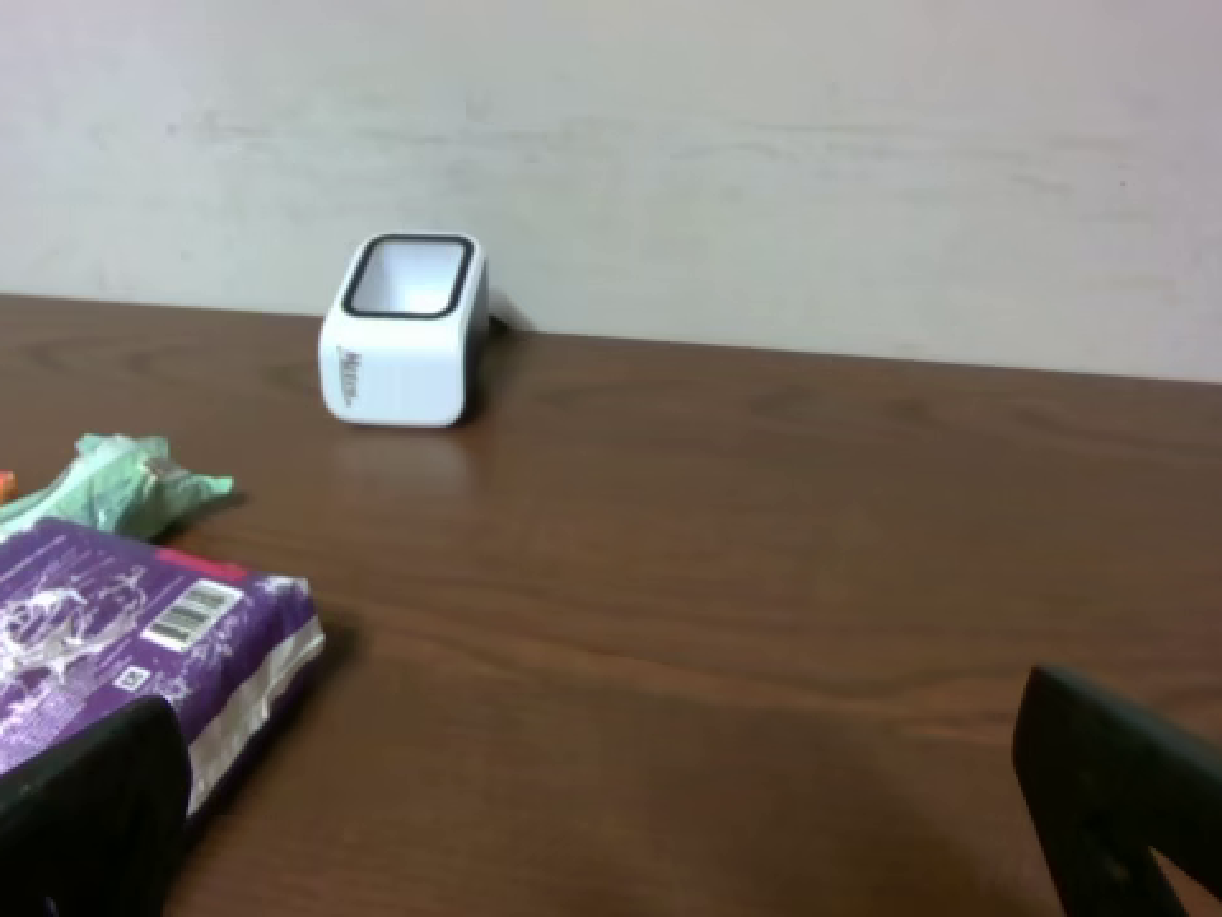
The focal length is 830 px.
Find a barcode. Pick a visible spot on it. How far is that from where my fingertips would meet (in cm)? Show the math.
Where the fingertips would meet: at (579, 758), depth ~ 9.5 cm
Barcode: at (207, 599), depth ~ 28.0 cm
Ahead = object depth - fingertip depth = 28.0 - 9.5 = 18.5 cm
Right of the fingertips ~ -12.7 cm
Down from the fingertips ~ 1.4 cm
Straight-line distance = sqrt(ahead**2 + right**2 + down**2) = sqrt(18.5**2 + (-12.7)**2 + 1.4**2) = 22.5 cm
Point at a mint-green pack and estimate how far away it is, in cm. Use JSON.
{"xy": [120, 492], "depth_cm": 37.4}
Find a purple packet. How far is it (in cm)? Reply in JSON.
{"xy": [87, 622], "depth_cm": 26.5}
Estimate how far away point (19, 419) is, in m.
0.515
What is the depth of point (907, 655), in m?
0.334
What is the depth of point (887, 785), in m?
0.282
